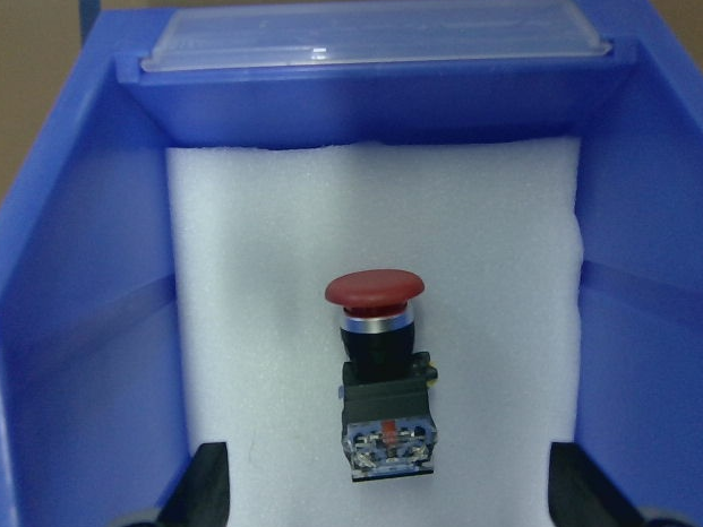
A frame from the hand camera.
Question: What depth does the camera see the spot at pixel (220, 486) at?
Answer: 137 mm

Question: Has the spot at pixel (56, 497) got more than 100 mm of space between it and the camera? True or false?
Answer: true

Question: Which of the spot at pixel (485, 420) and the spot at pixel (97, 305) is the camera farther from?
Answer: the spot at pixel (485, 420)

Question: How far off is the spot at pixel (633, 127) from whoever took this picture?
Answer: 179 mm

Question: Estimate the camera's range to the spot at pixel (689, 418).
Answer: 157 mm

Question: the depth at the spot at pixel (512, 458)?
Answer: 235 mm

